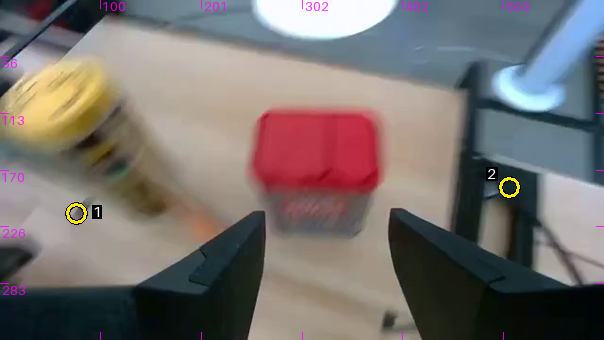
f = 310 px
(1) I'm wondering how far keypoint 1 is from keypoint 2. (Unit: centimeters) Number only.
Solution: 54.7
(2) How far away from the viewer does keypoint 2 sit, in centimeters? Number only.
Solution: 36.2
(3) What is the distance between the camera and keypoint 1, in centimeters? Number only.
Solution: 40.2
